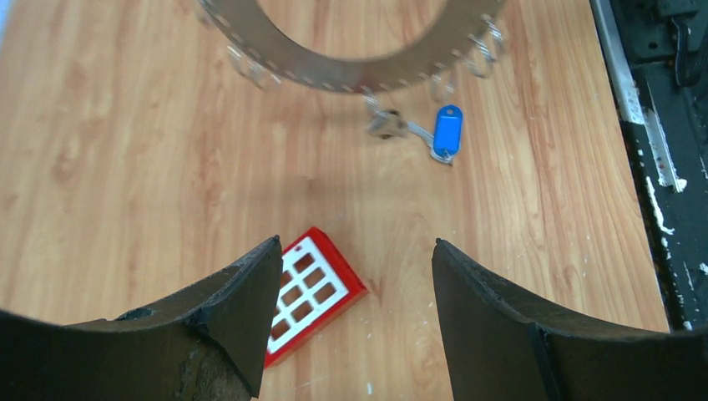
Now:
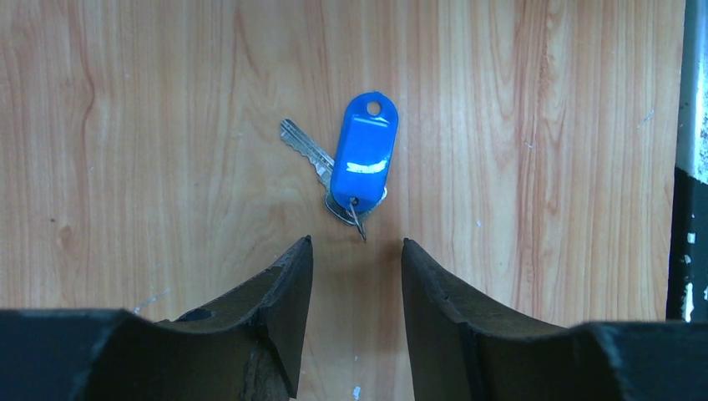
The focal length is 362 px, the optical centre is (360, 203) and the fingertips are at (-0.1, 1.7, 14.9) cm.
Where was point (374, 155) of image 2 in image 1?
[453, 131]
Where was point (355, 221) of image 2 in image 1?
[447, 160]
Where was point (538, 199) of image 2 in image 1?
[542, 141]
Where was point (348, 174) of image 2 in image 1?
[441, 141]
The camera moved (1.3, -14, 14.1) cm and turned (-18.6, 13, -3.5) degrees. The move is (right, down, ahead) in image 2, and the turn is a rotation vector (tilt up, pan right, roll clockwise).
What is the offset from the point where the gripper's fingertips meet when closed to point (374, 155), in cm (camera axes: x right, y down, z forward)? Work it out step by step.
Match in image 1: (453, 131)
Lens distortion: small
With the camera's turn undone = (453, 131) rotated by (18.6, -13, 3.5) degrees = (383, 4)
Disparity in y = 4 - 155 = -151 px
Pixels from centre = 4 - 203 = -199 px
Depth = (focal length * move down - pixels from centre * move ahead) / disparity = (362 * (-14) - (-199) * 14.1) / (-151) = (-5068 - (-2805.9)) / (-151) = -2262.1 / (-151) = 15.0 cm
Right of the camera = (x - centre x) * depth / focal length = (374 - 360) * 15.0 / 362 = 0.6 cm
Down from the camera = (y - centre y) * depth / focal length = (155 - 203) * 15.0 / 362 = -2.0 cm
From the fingertips = (right, down, depth) - fingertips = (0.6, -2.0, 15.0) - (-0.1, 1.7, 14.9) = (0.7, -3.7, 0.1) cm
Between the fingers? no
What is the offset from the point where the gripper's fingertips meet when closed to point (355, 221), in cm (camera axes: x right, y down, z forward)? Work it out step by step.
Match in image 1: (447, 160)
Lens distortion: small
With the camera's turn undone = (447, 160) rotated by (18.6, -13, 3.5) degrees = (373, 38)
Disparity in y = 38 - 221 = -183 px
Pixels from centre = 38 - 203 = -165 px
Depth = (focal length * move down - pixels from centre * move ahead) / disparity = (362 * (-14) - (-165) * 14.1) / (-183) = (-5068 - (-2326.5)) / (-183) = -2741.5 / (-183) = 15.0 cm
Right of the camera = (x - centre x) * depth / focal length = (355 - 360) * 15.0 / 362 = -0.2 cm
Down from the camera = (y - centre y) * depth / focal length = (221 - 203) * 15.0 / 362 = 0.7 cm
From the fingertips = (right, down, depth) - fingertips = (-0.2, 0.7, 15.0) - (-0.1, 1.7, 14.9) = (-0.1, -1.0, 0.1) cm
Between the fingers? maybe
